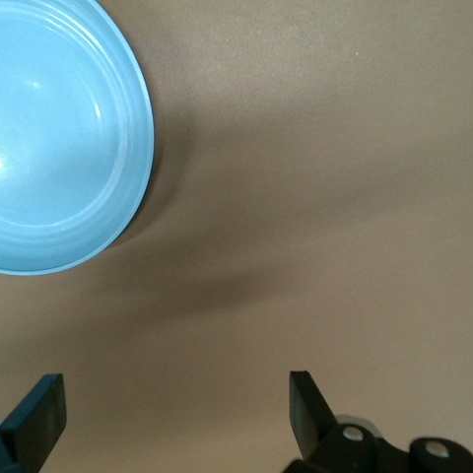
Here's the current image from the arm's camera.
Right now, the blue plate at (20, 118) is 20 cm from the gripper tips.
